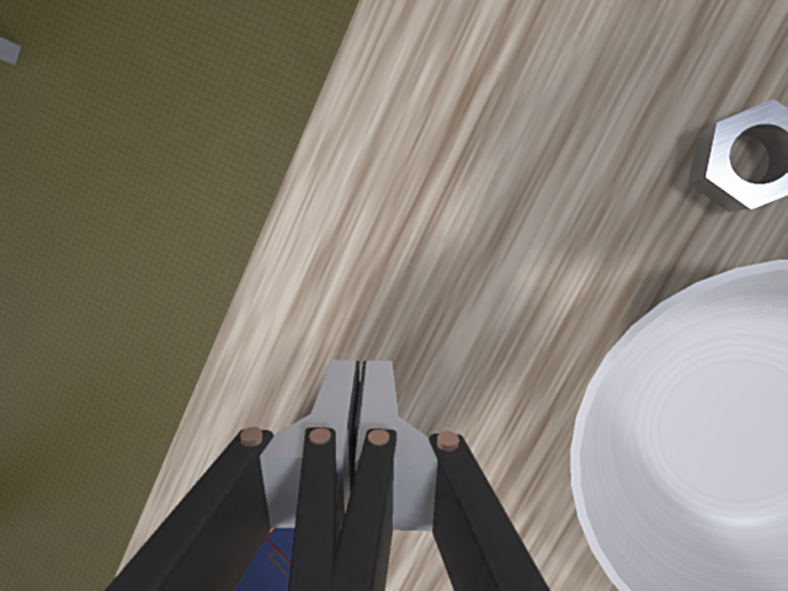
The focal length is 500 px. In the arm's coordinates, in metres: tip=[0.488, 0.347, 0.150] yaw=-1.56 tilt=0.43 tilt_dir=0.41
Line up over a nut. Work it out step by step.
Nut: at (715, 165)
Spot straight below the gripper: (404, 345)
Gap right in the image: about 0.112 m
Gap up in the image: about 0.073 m
Image right, in the arm's axes = (cos(yaw), sin(yaw)) = (cos(-1.56), sin(-1.56)) = (0.011, -1.000)
Image up, in the arm's axes = (-sin(yaw), cos(yaw)) = (1.000, 0.011)
Move = gap right * image right + gap up * image up = 0.112 * (0.011, -1.000) + 0.073 * (1.000, 0.011) = (0.074, -0.111) m
Target = tip + move = (0.488, 0.347) + (0.074, -0.111) = (0.562, 0.236) m
Length of the move = sqrt(0.074^2 + (-0.111)^2) = 0.133 m
Lined up to begin with (within 0.02 m)? 0.133 >= 0.02, so no
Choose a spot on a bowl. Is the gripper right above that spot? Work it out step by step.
Bowl: at (692, 441)
Spot straight below the gripper: (404, 345)
Gap right in the image: about 0.116 m
Gap up in the image: about -0.031 m
Image right, in the arm's axes = (cos(yaw), sin(yaw)) = (cos(-1.56), sin(-1.56)) = (0.011, -1.000)
Image up, in the arm's axes = (-sin(yaw), cos(yaw)) = (1.000, 0.011)
Move = gap right * image right + gap up * image up = 0.116 * (0.011, -1.000) + (-0.031) * (1.000, 0.011) = (-0.030, -0.116) m
Target = tip + move = (0.488, 0.347) + (-0.030, -0.116) = (0.458, 0.231) m
Length of the move = sqrt((-0.030)^2 + (-0.116)^2) = 0.120 m
Lined up (within 0.02 m)? 0.120 >= 0.02, so no
